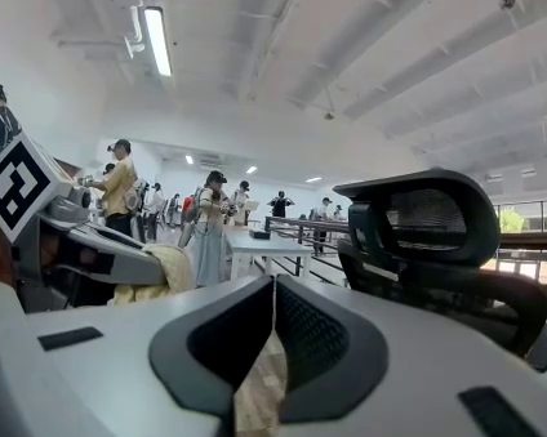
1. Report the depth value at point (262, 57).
2.42 m
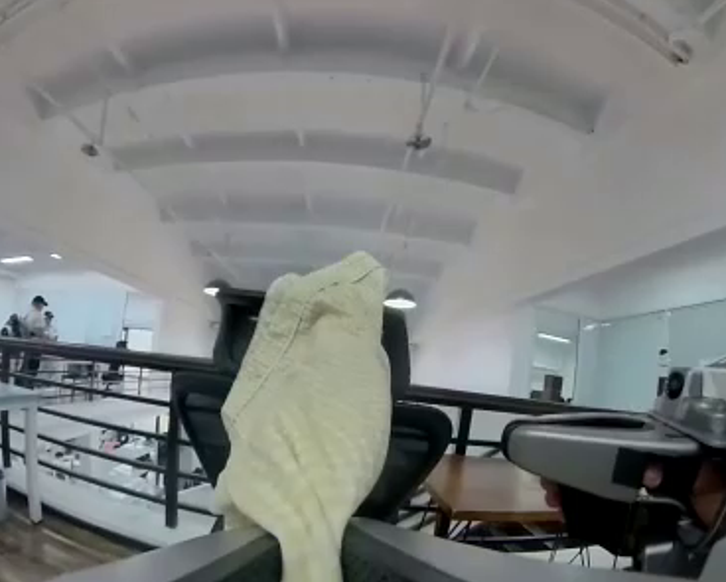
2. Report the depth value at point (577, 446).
0.12 m
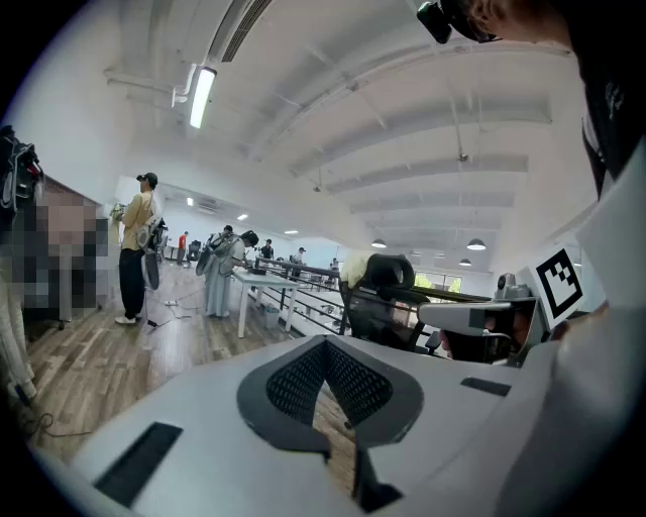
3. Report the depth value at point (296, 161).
3.53 m
